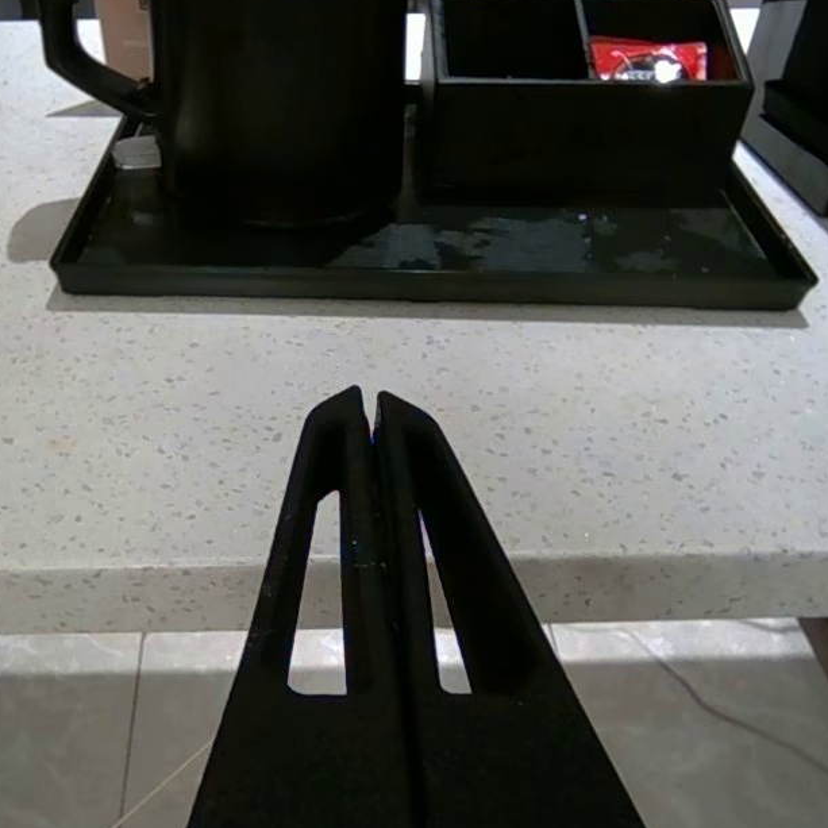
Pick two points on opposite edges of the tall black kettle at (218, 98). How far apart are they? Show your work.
Physical span ≈ 16.2 cm
Endpoints: (96, 98), (403, 98)
Span in pixels = 403 - 96 = 307 px
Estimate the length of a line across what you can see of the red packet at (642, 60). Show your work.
Physical span ≈ 6.2 cm
Endpoints: (593, 58), (705, 64)
Span in pixels = √((705 - 593)² + (64 - 58)²) = 112 px
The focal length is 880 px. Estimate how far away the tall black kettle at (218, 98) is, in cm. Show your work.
Distance = focal length · physical span / span in pixels = 880 · 16.2 / 307 = 46.4 cm
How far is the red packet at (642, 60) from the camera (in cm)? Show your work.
Distance = focal length · physical span / span in pixels = 880 · 6.2 / 112 = 48.7 cm
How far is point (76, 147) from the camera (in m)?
0.560
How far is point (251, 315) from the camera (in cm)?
41.9
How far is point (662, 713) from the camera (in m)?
1.231
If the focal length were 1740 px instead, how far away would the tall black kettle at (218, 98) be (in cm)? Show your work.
Distance = focal length · physical span / span in pixels = 1740 · 16.2 / 307 = 91.8 cm
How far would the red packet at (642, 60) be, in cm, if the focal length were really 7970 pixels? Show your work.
Distance = focal length · physical span / span in pixels = 7970 · 6.2 / 112 = 441.2 cm
